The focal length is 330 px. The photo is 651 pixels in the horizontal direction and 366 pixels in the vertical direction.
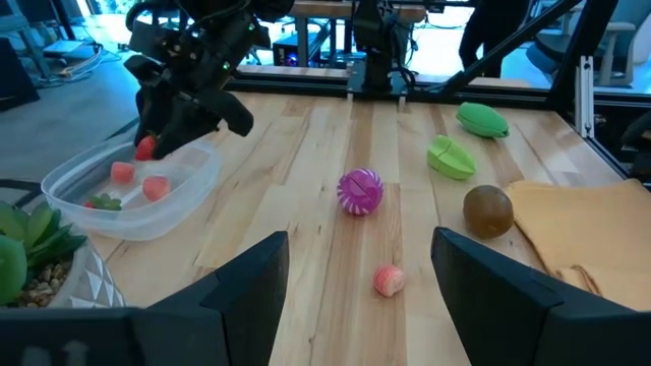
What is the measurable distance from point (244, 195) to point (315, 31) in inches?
120.60

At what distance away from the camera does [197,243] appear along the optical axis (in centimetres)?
36.2

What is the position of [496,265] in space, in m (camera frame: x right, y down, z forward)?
(0.039, 0.018, 0.076)

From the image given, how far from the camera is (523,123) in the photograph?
611 millimetres

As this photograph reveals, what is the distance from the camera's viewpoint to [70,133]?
8.002 ft

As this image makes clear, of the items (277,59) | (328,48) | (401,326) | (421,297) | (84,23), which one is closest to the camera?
(401,326)

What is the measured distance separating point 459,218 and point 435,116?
29.3cm

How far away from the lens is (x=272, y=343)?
0.09 meters

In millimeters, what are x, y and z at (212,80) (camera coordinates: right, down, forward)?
(-136, -123, 383)

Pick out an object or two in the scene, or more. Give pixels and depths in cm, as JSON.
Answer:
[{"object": "strawberry", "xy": [146, 149], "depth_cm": 38.4}]

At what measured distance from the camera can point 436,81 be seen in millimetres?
717

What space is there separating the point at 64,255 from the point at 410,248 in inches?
11.66

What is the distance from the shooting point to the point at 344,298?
1.010 feet

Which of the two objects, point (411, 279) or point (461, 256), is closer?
point (461, 256)

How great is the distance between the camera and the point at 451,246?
0.298ft

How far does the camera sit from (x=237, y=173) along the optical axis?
473mm

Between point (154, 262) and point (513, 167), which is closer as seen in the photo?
point (154, 262)

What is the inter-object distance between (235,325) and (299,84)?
2.301ft
